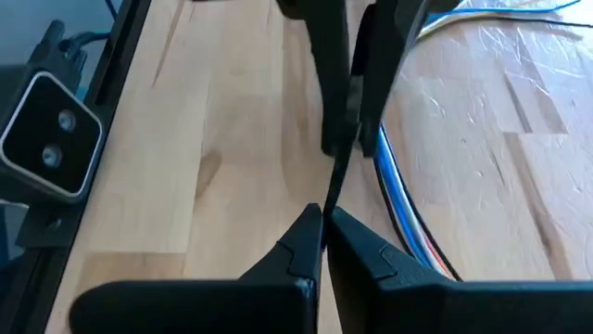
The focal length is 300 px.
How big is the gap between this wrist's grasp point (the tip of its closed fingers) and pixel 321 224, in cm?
2.4

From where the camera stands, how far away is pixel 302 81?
193 millimetres

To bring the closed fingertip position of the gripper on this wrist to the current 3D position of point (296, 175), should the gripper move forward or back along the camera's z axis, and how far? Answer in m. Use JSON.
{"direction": "forward", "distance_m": 0.054}

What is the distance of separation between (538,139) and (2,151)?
26.4 centimetres

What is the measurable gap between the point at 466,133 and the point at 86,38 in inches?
9.29

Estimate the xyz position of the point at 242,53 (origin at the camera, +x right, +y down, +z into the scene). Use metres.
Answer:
(-0.037, -0.078, 0.203)

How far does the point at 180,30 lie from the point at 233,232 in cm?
15.2

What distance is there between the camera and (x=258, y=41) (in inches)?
8.22

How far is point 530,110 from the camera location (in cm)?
19.1

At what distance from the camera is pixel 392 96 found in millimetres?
191

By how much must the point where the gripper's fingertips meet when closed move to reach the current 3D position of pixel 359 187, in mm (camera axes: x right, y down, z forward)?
(23, -8, 52)

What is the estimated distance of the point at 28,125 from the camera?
11.6 centimetres

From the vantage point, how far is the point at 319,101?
0.19 metres

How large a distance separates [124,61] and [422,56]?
20.0cm

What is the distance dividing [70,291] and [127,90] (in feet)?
0.38

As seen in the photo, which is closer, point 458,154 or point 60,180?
point 60,180

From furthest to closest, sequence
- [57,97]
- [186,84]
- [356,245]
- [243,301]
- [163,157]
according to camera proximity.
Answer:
1. [186,84]
2. [163,157]
3. [57,97]
4. [356,245]
5. [243,301]

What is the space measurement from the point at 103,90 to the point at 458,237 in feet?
0.71

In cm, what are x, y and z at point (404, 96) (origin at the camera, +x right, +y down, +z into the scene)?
(6.9, -4.6, 19.2)

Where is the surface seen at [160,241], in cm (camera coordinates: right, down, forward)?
(-6.6, 3.5, 14.4)

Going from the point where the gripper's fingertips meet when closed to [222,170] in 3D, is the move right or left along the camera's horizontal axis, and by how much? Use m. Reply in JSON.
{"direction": "left", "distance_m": 0.051}

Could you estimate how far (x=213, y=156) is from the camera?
16.6 cm

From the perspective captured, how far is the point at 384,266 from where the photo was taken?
0.205 feet

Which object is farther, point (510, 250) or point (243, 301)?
point (510, 250)

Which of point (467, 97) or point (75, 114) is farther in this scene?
point (467, 97)

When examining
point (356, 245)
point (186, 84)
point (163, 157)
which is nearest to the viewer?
point (356, 245)

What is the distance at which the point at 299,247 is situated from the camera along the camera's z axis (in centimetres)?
7.0
